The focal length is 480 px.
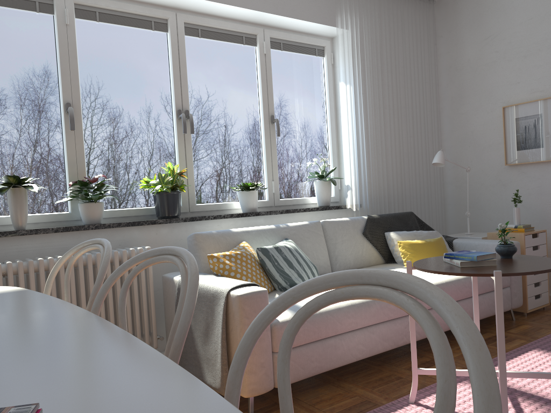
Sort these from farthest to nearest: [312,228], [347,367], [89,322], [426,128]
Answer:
[426,128]
[312,228]
[347,367]
[89,322]

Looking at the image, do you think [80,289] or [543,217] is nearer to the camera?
[80,289]

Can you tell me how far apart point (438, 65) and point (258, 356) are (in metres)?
3.80

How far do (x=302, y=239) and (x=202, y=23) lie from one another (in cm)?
178

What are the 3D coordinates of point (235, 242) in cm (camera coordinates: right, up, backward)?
(-25, -18, -305)

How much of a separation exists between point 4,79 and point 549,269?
306cm

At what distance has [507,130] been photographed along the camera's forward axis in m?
4.24

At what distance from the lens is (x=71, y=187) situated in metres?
3.04

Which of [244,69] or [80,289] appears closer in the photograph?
[80,289]

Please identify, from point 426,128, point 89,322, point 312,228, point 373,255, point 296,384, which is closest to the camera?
point 89,322

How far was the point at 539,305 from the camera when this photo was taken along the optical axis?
3.76 metres

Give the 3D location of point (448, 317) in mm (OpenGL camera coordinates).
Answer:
(168, -100, -463)

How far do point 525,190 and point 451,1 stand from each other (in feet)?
6.49

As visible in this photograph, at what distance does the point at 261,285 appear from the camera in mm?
2750

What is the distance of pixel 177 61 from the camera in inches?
136

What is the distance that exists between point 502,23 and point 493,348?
2.91 m

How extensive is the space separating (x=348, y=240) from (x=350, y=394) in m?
1.37

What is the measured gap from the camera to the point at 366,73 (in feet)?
13.5

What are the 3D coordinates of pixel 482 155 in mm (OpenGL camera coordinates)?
(1953, 557, -4492)

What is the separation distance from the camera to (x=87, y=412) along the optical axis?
571 mm

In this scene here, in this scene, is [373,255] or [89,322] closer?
[89,322]

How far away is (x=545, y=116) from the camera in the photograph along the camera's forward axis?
13.0ft

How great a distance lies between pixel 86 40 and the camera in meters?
3.14
